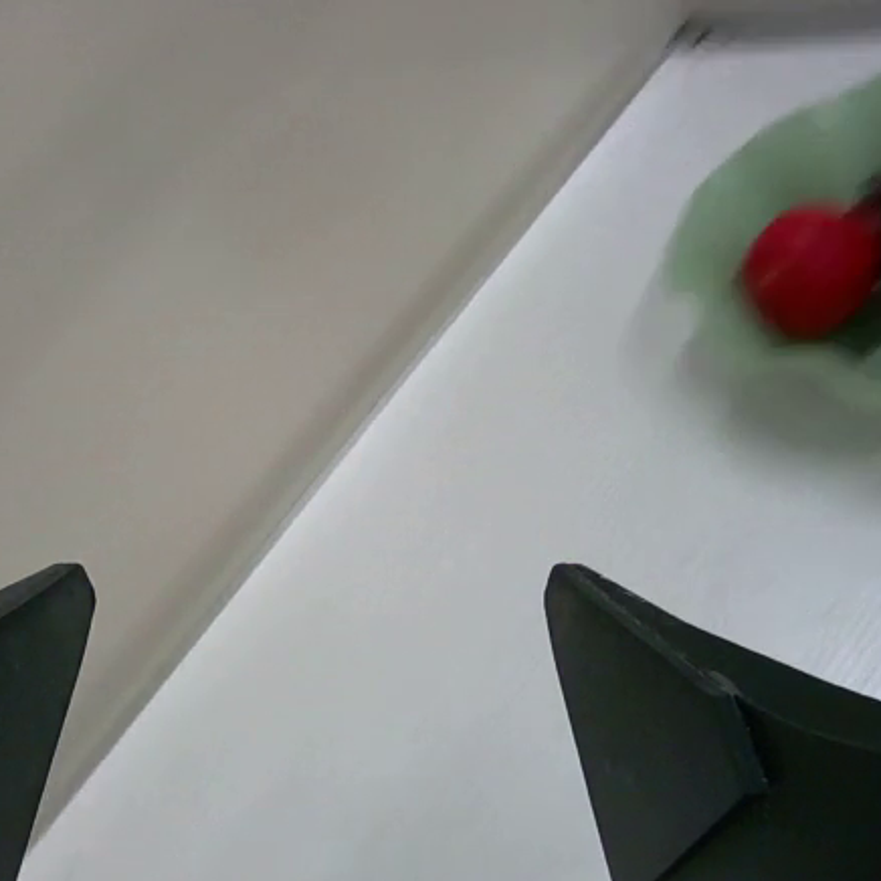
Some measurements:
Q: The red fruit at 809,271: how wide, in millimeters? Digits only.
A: 62
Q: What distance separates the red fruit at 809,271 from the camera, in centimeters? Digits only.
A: 39.9
